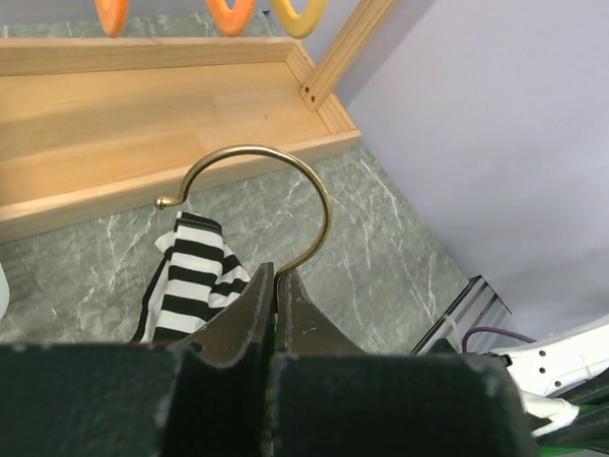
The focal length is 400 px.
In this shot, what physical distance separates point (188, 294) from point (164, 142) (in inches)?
9.33

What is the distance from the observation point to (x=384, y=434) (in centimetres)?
2.9

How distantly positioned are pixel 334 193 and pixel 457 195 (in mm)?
236

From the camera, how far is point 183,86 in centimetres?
62.5

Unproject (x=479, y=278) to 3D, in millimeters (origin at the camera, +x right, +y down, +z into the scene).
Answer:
(339, 97, 773)

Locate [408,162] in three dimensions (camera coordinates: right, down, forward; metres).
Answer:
(0.203, -0.128, 0.779)

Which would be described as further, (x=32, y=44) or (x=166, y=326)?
(x=32, y=44)

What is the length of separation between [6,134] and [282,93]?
0.44 m

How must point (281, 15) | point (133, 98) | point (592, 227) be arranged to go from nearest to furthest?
point (281, 15) < point (133, 98) < point (592, 227)

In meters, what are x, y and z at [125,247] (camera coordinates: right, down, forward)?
(-0.217, 0.023, 0.476)

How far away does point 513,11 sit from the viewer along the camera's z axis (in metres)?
0.57

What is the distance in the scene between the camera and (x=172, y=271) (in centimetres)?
46.1

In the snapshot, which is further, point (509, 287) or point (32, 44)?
point (509, 287)

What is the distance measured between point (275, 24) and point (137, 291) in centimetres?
63.6

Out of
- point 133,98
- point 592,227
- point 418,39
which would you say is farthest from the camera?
point 418,39

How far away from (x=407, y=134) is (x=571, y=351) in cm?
45.3

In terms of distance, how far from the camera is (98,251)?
0.46 m

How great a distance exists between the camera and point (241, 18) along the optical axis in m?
0.19

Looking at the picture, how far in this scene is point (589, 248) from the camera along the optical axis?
0.63 metres

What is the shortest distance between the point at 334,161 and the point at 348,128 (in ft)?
0.21

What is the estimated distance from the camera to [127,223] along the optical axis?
490 mm

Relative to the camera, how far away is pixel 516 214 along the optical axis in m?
0.68

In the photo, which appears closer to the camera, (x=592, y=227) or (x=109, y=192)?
(x=109, y=192)
